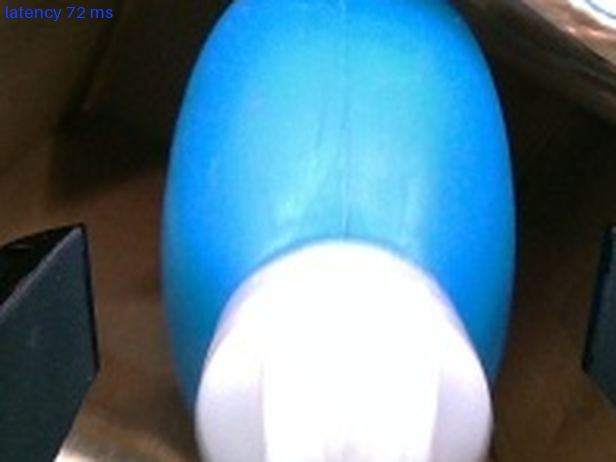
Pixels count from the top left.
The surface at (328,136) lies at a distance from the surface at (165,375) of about 6 cm.
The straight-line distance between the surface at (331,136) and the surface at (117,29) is 17 cm.
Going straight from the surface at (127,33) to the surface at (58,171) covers 7 cm.
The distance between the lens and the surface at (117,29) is 24 cm.
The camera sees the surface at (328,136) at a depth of 10 cm.
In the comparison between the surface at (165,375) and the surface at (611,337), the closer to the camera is the surface at (611,337).
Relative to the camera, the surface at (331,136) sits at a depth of 10 cm.
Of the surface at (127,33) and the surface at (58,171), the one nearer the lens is the surface at (58,171).
